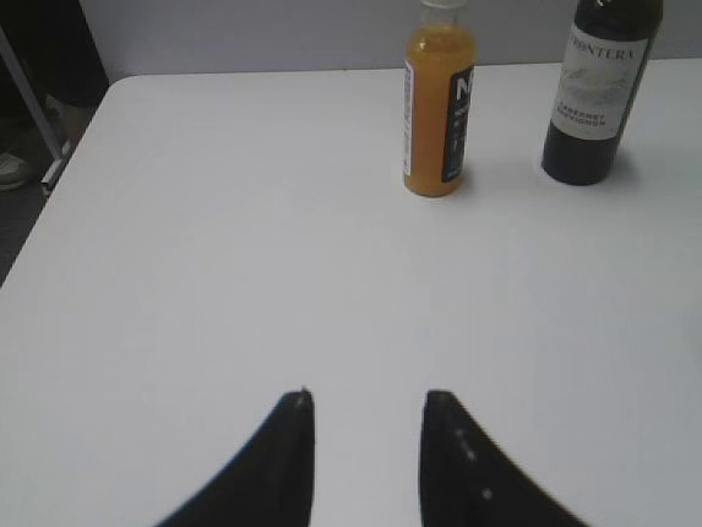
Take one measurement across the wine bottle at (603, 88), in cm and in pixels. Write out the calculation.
Physical size ~ 5.6 cm
Edge pixels: (560, 77), (634, 97)
Apparent size = sqrt((634 - 560)**2 + (97 - 77)**2) = 77 px
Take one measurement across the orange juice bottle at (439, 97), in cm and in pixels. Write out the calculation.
Physical size ~ 4.9 cm
Edge pixels: (404, 95), (469, 100)
Apparent size = sqrt((469 - 404)**2 + (100 - 95)**2) = 65 px
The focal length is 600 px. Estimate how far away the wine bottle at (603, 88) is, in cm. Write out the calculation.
Distance from the camera = focal length * physical size / apparent size = 600 * 5.6 / 77 = 43.6 cm
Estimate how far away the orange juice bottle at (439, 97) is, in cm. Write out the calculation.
Distance from the camera = focal length * physical size / apparent size = 600 * 4.9 / 65 = 45.2 cm
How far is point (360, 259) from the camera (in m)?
0.46
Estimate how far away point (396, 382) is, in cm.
37.9
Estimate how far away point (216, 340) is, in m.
0.40
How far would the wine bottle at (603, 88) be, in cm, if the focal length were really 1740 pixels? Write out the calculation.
Distance from the camera = focal length * physical size / apparent size = 1740 * 5.6 / 77 = 126.5 cm
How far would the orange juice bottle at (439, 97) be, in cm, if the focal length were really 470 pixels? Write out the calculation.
Distance from the camera = focal length * physical size / apparent size = 470 * 4.9 / 65 = 35.4 cm
